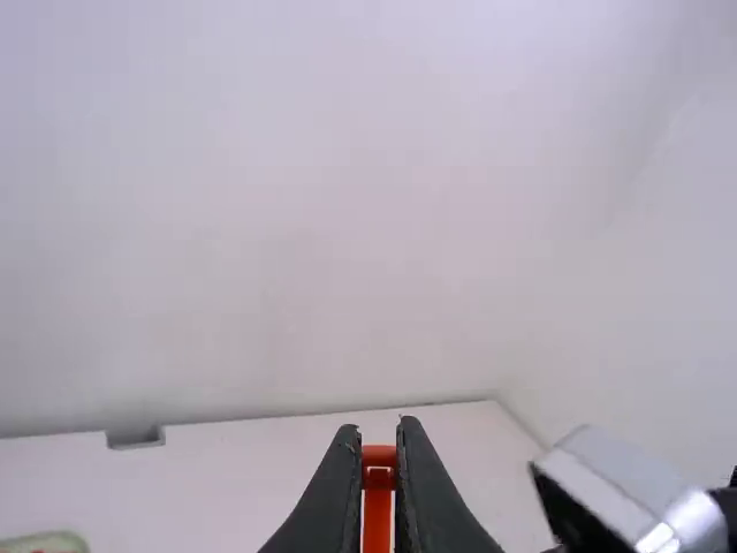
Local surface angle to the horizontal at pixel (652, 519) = 51°
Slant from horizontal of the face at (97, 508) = 0°
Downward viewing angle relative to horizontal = 19°
